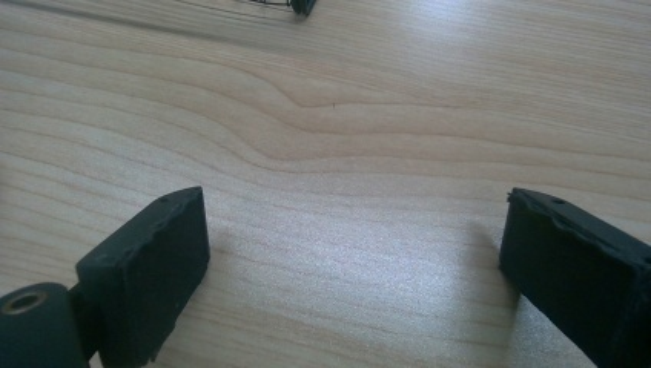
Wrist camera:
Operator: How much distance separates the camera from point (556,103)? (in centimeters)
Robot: 12.9 centimetres.
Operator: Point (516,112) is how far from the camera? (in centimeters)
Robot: 12.7 centimetres.
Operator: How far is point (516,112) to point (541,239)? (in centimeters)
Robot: 7.1 centimetres.
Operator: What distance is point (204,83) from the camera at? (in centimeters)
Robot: 13.3 centimetres.
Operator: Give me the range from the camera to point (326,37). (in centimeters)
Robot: 14.5 centimetres.
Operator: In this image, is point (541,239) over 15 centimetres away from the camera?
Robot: No.
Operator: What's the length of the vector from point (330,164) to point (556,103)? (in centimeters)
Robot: 9.2 centimetres.
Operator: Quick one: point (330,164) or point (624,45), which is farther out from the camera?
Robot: Point (624,45).
